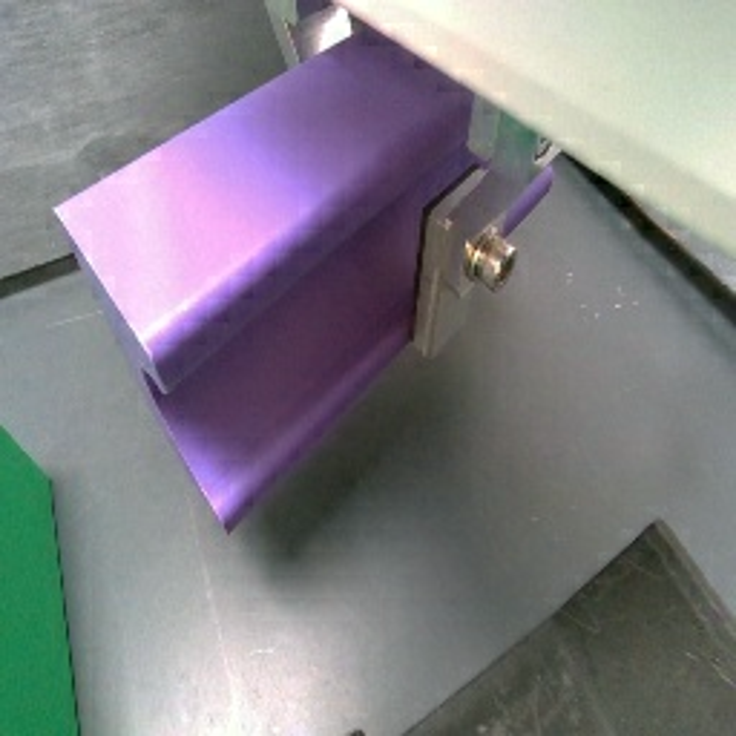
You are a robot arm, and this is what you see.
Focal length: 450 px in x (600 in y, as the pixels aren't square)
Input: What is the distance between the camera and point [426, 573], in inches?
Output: 6.3 in.
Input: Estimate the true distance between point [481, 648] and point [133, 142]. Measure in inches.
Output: 9.2 in.
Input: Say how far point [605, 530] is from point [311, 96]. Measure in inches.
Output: 6.0 in.
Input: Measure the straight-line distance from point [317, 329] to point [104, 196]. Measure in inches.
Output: 2.2 in.
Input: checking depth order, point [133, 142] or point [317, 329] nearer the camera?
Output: Point [317, 329].
